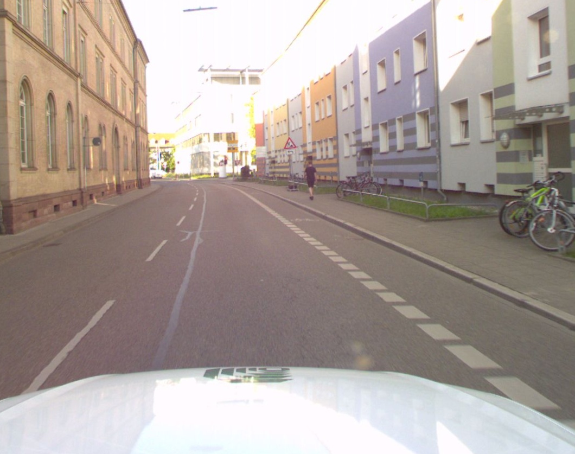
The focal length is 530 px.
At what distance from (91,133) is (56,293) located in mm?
21708

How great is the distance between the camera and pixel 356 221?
1467 cm

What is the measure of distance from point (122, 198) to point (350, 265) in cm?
2486

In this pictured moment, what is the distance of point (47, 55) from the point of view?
56.6ft

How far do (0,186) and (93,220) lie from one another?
5199 mm

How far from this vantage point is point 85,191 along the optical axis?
2279 cm

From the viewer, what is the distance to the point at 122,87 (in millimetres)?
38593

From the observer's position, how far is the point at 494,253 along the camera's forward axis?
30.3 ft

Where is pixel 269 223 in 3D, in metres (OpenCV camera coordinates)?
(-0.60, -0.14, 15.42)

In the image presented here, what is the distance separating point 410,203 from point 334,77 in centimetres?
1790

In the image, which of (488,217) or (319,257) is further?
(488,217)

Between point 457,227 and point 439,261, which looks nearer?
point 439,261

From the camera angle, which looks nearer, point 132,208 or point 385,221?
point 385,221

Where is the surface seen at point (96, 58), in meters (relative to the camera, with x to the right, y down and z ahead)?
(-10.96, -9.43, 28.22)

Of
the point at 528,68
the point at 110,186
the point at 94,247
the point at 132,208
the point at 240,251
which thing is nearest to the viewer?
the point at 240,251

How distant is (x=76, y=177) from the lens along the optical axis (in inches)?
861

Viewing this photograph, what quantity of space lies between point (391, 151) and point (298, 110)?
74.5 ft

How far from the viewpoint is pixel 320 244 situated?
36.8 ft

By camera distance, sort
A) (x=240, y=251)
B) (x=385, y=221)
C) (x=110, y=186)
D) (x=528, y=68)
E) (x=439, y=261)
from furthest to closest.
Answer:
1. (x=110, y=186)
2. (x=385, y=221)
3. (x=528, y=68)
4. (x=240, y=251)
5. (x=439, y=261)

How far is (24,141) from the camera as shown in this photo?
15.7m

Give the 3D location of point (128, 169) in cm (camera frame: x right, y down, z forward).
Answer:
(-1303, -461, 4127)

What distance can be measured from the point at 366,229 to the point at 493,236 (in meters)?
2.95

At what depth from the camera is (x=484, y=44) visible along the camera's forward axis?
14.6 meters
